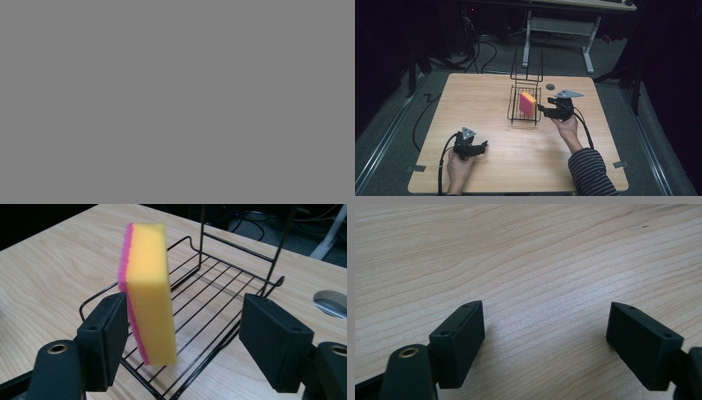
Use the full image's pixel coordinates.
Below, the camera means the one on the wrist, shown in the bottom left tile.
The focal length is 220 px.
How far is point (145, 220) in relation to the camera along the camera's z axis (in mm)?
479

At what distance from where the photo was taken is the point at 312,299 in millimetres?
292

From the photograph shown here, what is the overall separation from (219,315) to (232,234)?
205 mm

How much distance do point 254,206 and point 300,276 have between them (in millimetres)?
1694

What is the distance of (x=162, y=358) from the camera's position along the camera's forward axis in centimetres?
18.8

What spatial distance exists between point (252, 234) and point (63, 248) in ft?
4.83

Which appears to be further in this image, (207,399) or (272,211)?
(272,211)

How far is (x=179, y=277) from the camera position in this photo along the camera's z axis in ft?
1.12

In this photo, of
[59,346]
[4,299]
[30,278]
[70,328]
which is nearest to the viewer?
[59,346]

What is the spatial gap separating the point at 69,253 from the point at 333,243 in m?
1.63

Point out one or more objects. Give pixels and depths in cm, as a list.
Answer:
- sponge (149,291): 12.6 cm

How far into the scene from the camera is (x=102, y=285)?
1.109 ft

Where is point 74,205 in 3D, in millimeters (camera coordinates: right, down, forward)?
(-361, -352, 765)

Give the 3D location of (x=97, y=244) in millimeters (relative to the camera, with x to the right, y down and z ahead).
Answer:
(-152, -114, 421)

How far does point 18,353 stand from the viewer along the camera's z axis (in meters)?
0.26

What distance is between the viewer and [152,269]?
0.414 ft

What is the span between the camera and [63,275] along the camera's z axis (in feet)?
1.18
